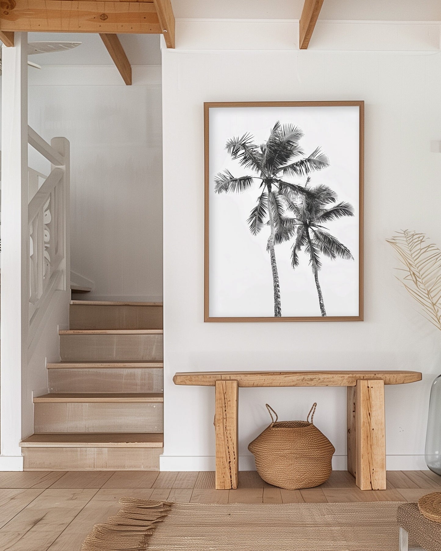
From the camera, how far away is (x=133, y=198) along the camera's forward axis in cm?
486

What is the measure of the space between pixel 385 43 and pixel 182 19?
3.97 feet

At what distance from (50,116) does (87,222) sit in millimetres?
1037

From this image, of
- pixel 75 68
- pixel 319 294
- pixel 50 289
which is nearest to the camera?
pixel 319 294

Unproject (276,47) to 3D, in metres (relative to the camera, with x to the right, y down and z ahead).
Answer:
(0.33, -1.35, 3.10)

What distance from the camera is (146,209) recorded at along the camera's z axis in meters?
4.86

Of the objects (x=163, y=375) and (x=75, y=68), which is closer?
(x=163, y=375)

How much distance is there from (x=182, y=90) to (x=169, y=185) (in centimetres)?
57

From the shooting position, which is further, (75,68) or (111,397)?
(75,68)

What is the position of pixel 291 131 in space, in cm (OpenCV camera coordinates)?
(41, -84, 306)

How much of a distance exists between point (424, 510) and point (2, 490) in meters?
2.07

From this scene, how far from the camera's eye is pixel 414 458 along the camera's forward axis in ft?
10.0

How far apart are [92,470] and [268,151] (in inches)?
82.7

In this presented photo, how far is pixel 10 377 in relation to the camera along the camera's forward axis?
305 centimetres

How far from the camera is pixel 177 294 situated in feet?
10.1

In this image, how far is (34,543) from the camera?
204 centimetres

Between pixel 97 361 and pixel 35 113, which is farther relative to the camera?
pixel 35 113

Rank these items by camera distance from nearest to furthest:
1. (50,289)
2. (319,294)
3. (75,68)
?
(319,294)
(50,289)
(75,68)

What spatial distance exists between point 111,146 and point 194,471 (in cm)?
308

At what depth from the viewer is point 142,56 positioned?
4543mm

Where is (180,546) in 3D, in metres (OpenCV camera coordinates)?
(-0.15, 1.03, 2.00)

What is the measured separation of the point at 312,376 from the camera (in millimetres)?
2730

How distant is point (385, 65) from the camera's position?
3.11m
